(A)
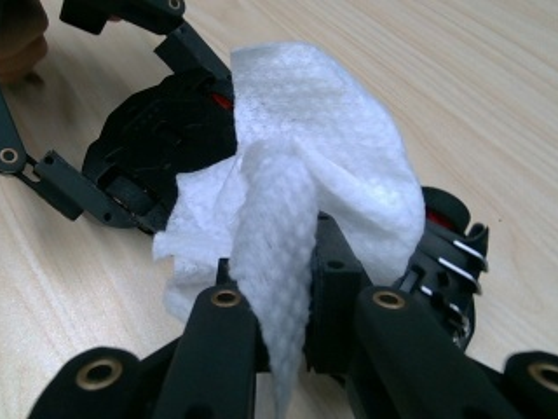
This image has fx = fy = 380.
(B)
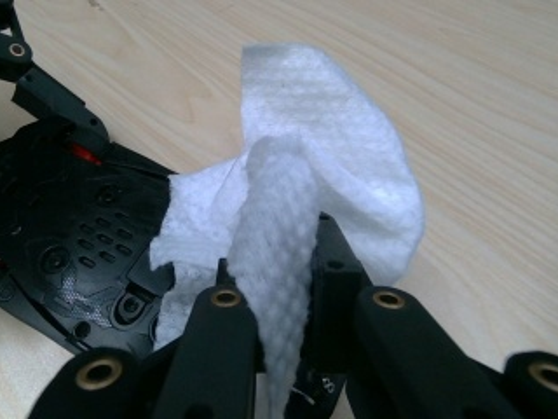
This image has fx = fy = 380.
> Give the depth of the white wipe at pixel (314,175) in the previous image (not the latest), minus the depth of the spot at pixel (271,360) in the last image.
2.0cm
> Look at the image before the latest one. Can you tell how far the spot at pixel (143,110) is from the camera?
around 14.4cm
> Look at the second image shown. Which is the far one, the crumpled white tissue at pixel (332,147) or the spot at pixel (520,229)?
the spot at pixel (520,229)
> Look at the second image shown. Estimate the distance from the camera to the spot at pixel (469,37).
around 26.6cm
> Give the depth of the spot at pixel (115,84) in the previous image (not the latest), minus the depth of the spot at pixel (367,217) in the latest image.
10.3cm
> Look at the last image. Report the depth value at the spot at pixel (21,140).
around 13.8cm
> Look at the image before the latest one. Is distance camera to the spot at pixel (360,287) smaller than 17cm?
yes
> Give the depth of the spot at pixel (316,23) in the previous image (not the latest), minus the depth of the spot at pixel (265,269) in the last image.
16.5cm
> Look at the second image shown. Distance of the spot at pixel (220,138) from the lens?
around 19.7cm
